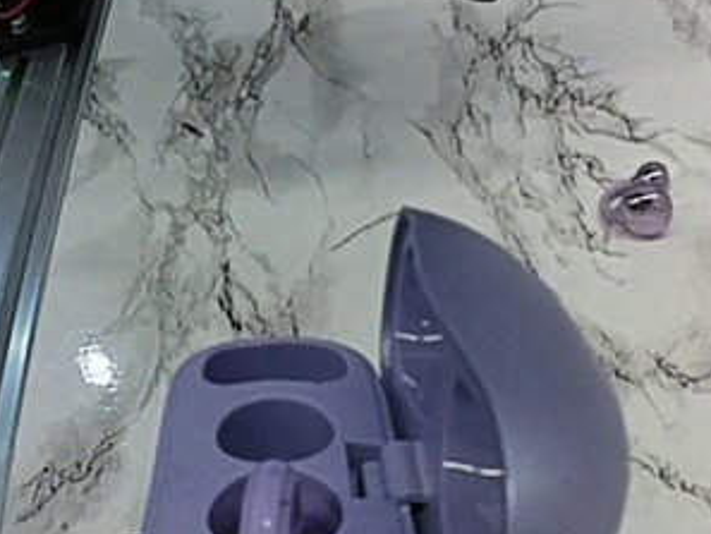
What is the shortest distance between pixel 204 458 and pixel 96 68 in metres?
0.334

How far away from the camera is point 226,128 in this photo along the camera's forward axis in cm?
33.5

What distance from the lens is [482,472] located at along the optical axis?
6.7 cm

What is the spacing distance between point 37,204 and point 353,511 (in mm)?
284

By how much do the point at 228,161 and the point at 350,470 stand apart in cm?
24.9

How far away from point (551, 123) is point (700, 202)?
67 millimetres

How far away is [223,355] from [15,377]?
0.196 m

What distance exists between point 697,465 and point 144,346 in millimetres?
178

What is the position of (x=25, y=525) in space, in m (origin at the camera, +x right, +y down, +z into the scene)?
(-0.099, 0.083, 0.234)

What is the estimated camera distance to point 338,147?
0.319m

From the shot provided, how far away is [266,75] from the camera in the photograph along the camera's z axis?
353mm

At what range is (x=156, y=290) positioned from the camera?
287 millimetres

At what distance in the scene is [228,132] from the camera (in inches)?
13.14

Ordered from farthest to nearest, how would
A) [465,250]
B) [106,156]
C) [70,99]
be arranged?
[70,99] > [106,156] > [465,250]

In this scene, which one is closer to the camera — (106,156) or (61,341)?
(61,341)

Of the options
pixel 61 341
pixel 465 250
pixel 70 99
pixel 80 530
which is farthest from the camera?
pixel 70 99

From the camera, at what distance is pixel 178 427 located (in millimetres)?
93

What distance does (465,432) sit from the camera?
0.074 meters

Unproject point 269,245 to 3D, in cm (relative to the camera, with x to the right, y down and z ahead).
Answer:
(-3.1, -0.8, 29.3)

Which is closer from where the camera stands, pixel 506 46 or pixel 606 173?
pixel 606 173

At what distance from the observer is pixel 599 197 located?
11.11 inches

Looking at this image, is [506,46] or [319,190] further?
[506,46]

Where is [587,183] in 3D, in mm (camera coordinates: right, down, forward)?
(83, -28, 288)
